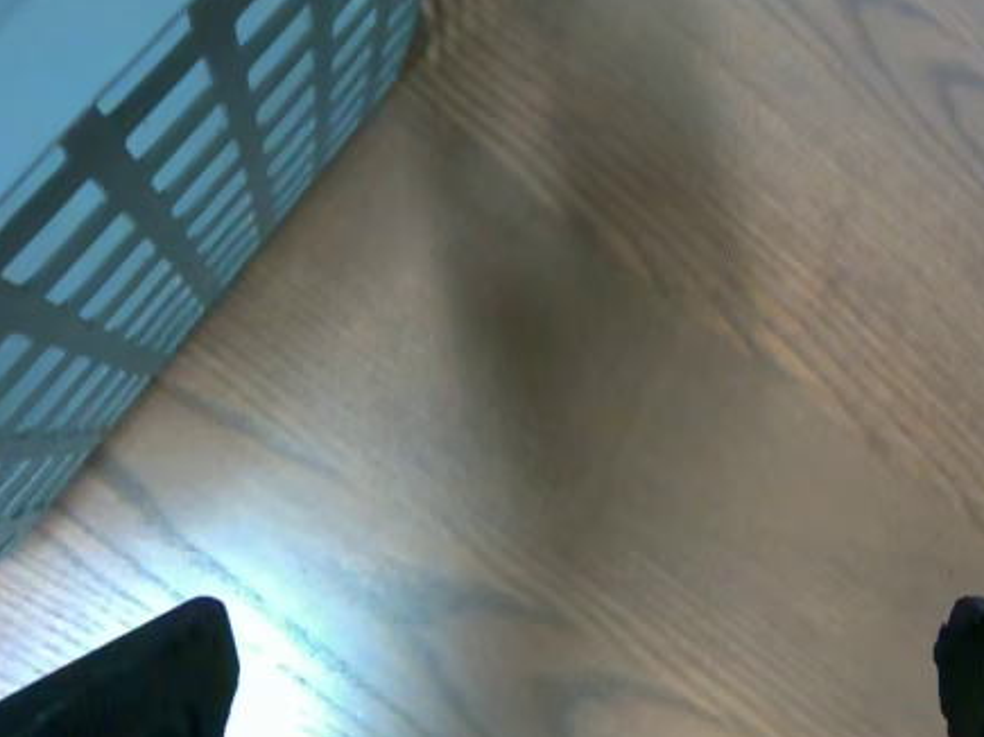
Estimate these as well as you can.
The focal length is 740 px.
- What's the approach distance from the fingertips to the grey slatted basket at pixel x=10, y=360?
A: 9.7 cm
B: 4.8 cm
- A
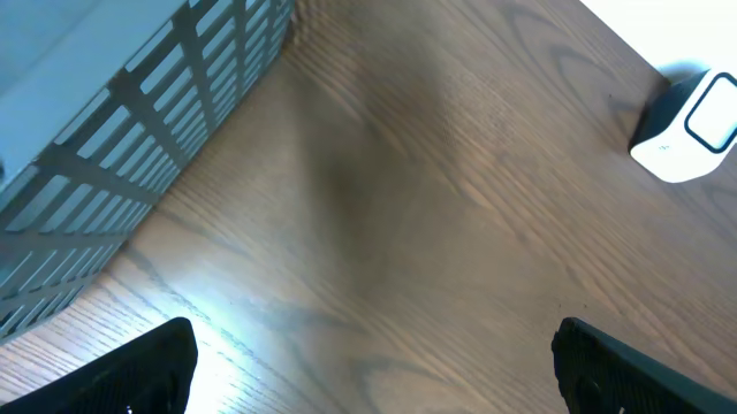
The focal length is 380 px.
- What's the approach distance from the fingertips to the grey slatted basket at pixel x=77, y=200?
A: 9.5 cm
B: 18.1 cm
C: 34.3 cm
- A
